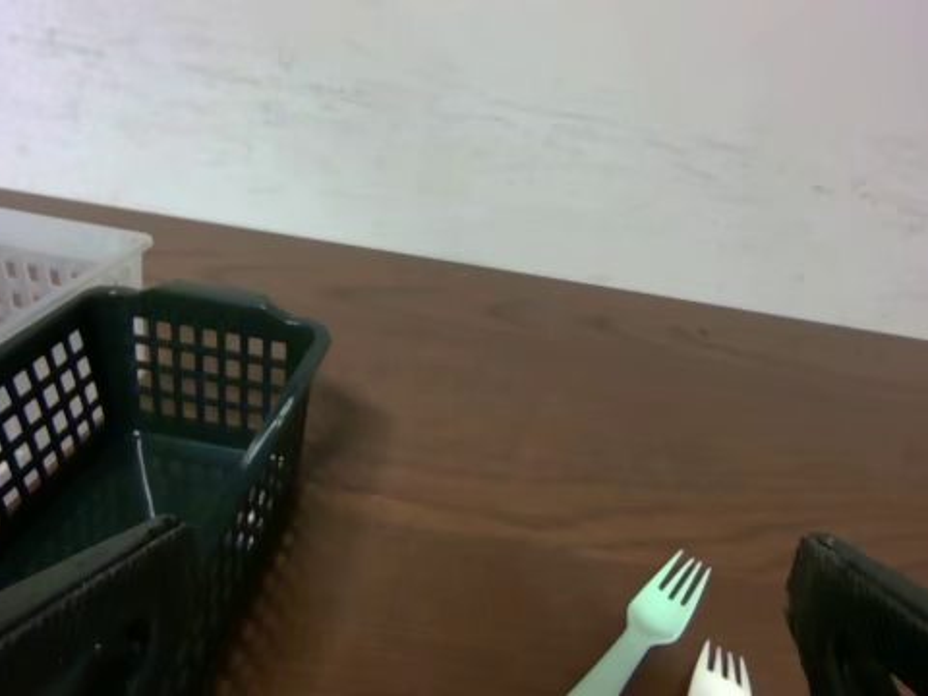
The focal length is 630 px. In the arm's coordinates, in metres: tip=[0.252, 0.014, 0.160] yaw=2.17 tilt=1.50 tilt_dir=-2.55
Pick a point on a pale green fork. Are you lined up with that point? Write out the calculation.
Pale green fork: pixel (669, 598)
Where the gripper would land if it went straight down: below the image
Offset right in the image ≈ 0.102 m
Offset up in the image ≈ 0.139 m
Image right, in the arm's axes = (cos(yaw), sin(yaw)) = (cos(2.17), sin(2.17)) = (-0.564, 0.826)
Image up, in the arm's axes = (-sin(yaw), cos(yaw)) = (-0.826, -0.564)
Move = offset right × image right + offset up × image up = 0.102 × (-0.564, 0.826) + 0.139 × (-0.826, -0.564) = (-0.172, 0.006) m
Target = tip + move = (0.252, 0.014) + (-0.172, 0.006) = (0.080, 0.020) m
Distance to move = √((-0.172)² + 0.006²) = 0.172 m
Lined up (within 0.02 m)? 0.172 ≥ 0.02, so no
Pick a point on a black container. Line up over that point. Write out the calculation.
Black container: pixel (89, 466)
Where the gripper would land if it went straight down: below the image
Offset right in the image ≈ -0.189 m
Offset up in the image ≈ 0.179 m
Image right, in the arm's axes = (cos(yaw), sin(yaw)) = (cos(2.17), sin(2.17)) = (-0.564, 0.826)
Image up, in the arm's axes = (-sin(yaw), cos(yaw)) = (-0.826, -0.564)
Move = offset right × image right + offset up × image up = -0.189 × (-0.564, 0.826) + 0.179 × (-0.826, -0.564) = (-0.041, -0.257) m
Target = tip + move = (0.252, 0.014) + (-0.041, -0.257) = (0.211, -0.243) m
Distance to move = √((-0.041)² + (-0.257)²) = 0.260 m
Lined up already (within 0.02 m)? 0.260 ≥ 0.02, so no
